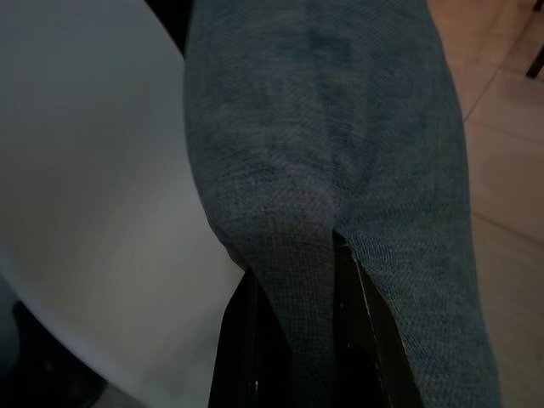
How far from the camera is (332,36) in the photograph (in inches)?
4.67

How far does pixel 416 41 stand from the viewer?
136mm

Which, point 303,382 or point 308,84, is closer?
point 303,382

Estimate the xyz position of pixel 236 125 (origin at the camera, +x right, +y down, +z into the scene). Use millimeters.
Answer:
(-10, -20, 90)

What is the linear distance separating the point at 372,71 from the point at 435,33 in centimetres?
4.3

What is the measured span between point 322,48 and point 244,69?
0.032 meters

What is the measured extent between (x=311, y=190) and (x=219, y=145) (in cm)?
2.8

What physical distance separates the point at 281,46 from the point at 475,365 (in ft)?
0.351

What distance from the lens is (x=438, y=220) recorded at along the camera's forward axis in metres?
0.116

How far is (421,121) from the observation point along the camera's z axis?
0.421 ft

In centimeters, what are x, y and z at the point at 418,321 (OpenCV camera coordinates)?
(4.0, 3.3, 9.6)

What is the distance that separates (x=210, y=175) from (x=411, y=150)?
2.94 inches

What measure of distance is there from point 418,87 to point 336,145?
0.171 ft

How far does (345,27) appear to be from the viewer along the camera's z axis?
12.2 cm

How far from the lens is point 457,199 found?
0.409 feet

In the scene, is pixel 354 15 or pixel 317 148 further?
pixel 354 15

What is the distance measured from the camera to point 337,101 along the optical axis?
11.1cm

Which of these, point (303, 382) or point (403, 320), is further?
point (403, 320)

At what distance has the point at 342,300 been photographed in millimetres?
68

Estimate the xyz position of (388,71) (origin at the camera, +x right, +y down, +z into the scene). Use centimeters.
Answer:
(4.2, -4.9, 12.8)

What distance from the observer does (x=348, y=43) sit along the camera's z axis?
12.1 cm
